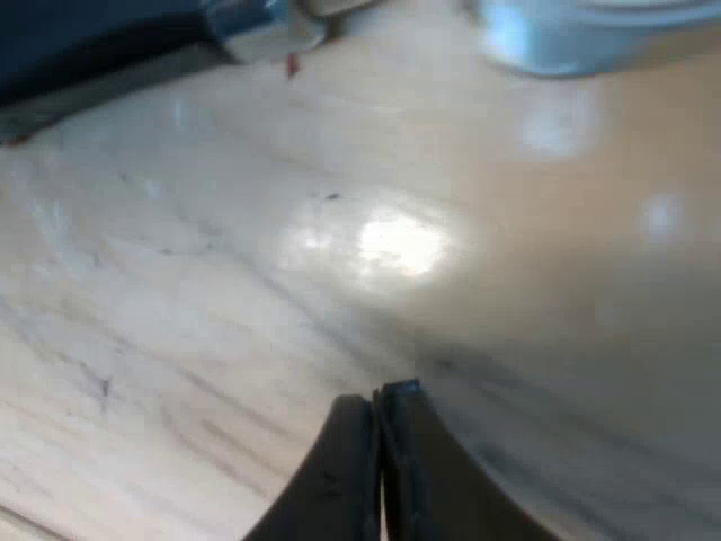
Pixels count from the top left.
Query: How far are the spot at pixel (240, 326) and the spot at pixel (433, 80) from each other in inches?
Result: The distance is about 2.3 in.
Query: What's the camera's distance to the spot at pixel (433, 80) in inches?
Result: About 4.3 in.
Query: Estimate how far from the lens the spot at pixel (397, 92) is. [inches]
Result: Looks like 4.4 in.
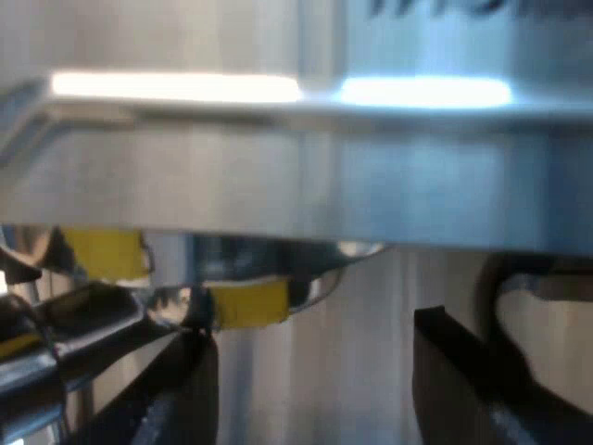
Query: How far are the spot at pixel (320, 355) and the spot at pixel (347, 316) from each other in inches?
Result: The distance is about 0.7 in.
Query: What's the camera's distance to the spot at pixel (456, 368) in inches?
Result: About 3.6 in.
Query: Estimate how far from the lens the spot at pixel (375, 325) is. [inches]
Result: Looks like 7.9 in.
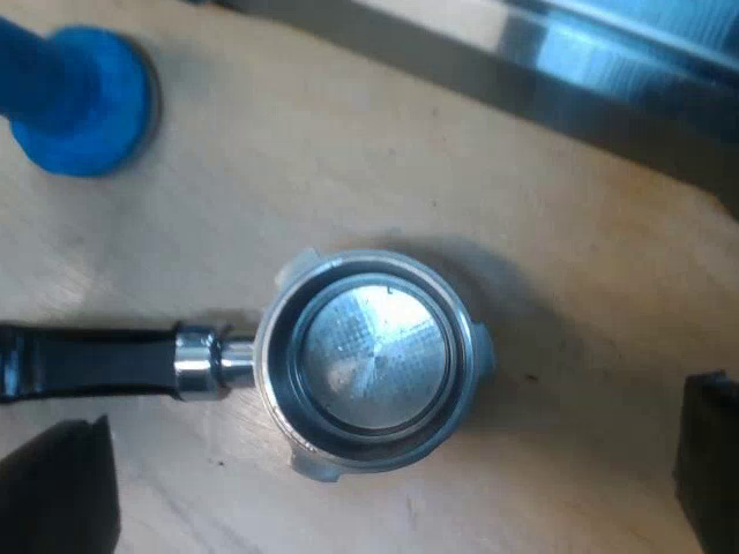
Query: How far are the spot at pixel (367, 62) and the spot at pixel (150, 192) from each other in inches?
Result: The distance is about 3.3 in.
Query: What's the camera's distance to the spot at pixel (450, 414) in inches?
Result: About 7.0 in.
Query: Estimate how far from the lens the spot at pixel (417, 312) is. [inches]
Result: Looks like 7.7 in.
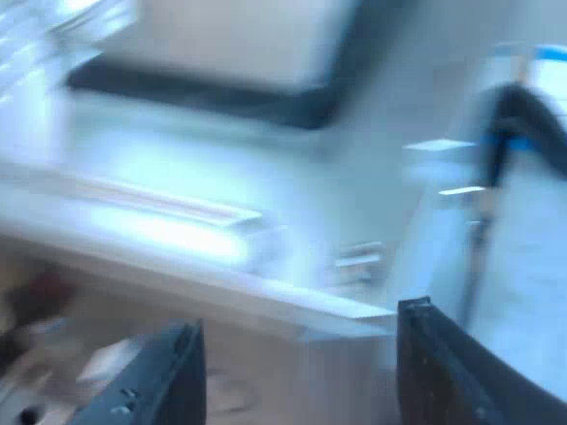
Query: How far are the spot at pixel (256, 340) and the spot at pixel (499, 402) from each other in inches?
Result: The distance is about 11.2 in.
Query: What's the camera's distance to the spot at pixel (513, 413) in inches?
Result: About 3.3 in.
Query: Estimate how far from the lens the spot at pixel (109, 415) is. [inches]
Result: Looks like 3.4 in.
